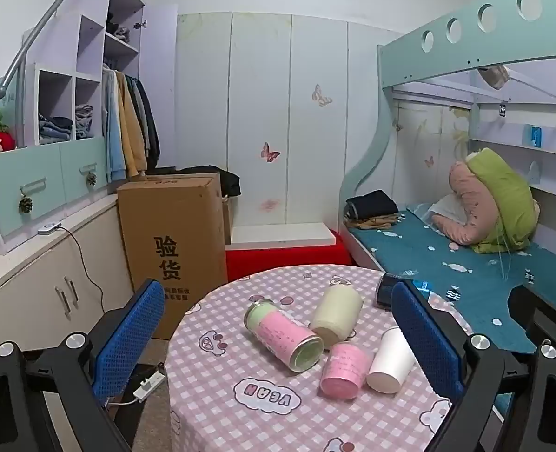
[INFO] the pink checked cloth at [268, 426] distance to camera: 0.31 meters
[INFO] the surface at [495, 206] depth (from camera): 1.27 meters
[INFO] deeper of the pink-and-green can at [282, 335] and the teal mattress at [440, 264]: The teal mattress
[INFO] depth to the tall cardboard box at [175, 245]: 1.22 meters
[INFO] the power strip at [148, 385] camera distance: 1.05 meters
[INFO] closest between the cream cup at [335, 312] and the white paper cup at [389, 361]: The white paper cup
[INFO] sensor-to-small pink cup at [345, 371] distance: 0.34 meters
